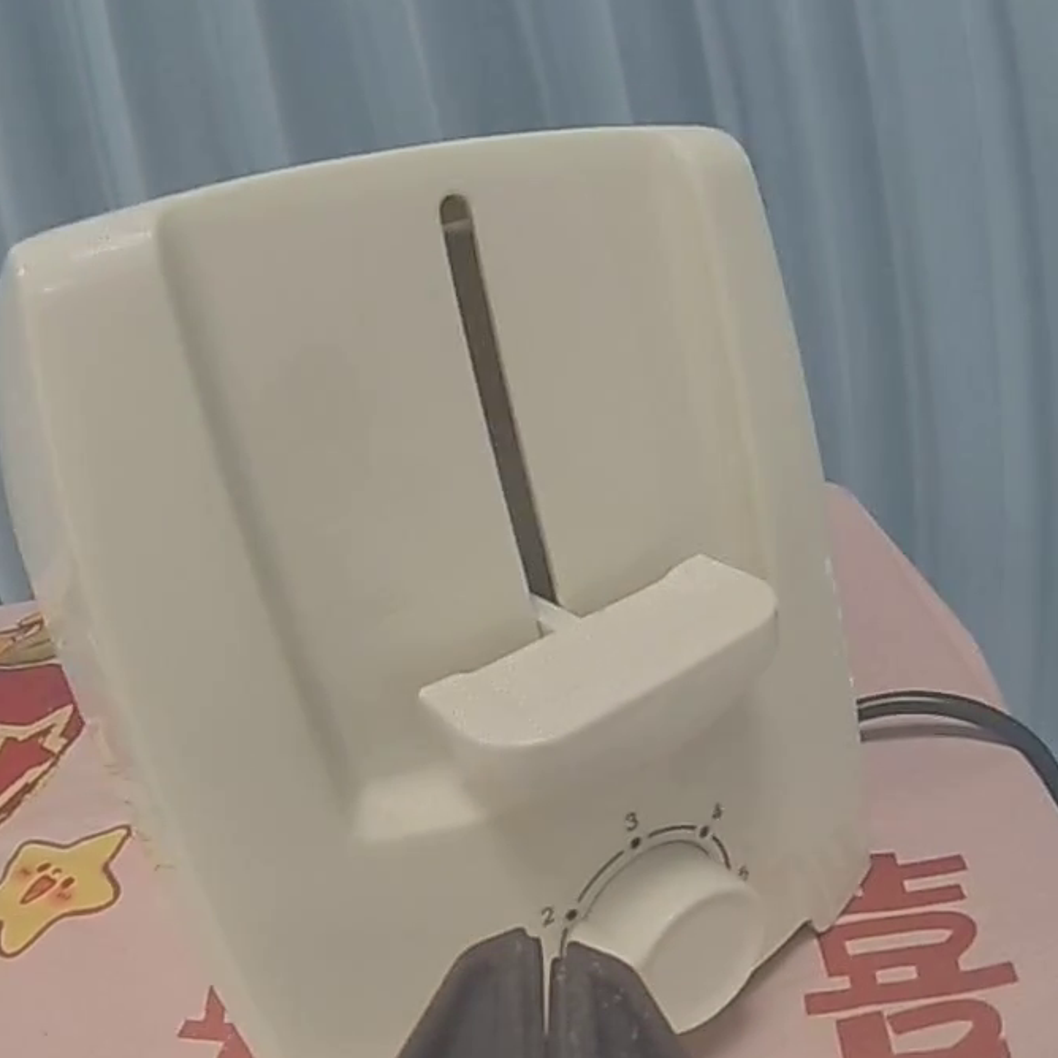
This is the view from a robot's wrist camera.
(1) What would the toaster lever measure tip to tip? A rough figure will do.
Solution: roughly 48 millimetres
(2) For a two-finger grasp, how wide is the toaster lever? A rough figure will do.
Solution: roughly 22 millimetres
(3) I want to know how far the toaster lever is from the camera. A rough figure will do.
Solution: roughly 106 millimetres
